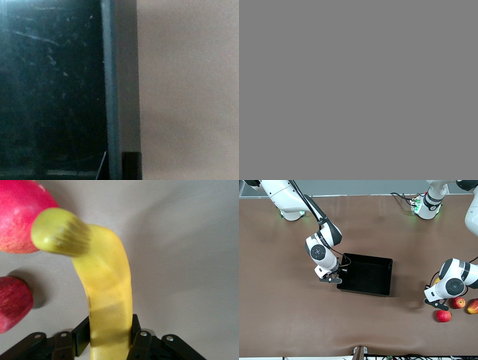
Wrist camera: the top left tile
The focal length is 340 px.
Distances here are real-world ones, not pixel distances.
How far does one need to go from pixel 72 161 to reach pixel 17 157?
0.04m

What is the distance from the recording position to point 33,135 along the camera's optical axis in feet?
0.72

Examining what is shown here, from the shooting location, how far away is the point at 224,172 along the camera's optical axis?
215 millimetres

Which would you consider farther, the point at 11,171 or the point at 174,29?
the point at 11,171

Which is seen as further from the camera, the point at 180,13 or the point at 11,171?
the point at 11,171

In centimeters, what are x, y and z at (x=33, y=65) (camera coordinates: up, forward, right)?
(1.5, 20.5, -5.2)

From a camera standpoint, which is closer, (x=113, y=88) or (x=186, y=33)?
(x=113, y=88)

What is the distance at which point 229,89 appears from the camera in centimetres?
19.8

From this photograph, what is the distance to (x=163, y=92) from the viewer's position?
206 mm

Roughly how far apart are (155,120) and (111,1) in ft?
0.38

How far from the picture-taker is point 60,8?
0.622 feet

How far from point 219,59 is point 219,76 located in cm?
1.1

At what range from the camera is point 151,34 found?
0.20m

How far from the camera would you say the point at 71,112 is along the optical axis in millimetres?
210

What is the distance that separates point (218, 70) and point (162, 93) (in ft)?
0.12

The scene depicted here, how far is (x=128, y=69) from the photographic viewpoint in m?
0.15

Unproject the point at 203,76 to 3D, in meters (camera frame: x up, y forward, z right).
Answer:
(0.008, 0.199, 0.051)

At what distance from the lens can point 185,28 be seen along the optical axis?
192mm

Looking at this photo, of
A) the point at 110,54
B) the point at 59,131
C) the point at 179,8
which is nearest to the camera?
the point at 110,54

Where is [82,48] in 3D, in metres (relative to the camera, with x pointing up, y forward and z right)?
(0.025, 0.196, -0.021)

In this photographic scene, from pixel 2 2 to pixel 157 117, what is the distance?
0.12 metres

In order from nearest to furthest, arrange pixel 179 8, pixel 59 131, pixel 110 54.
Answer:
pixel 110 54 → pixel 179 8 → pixel 59 131
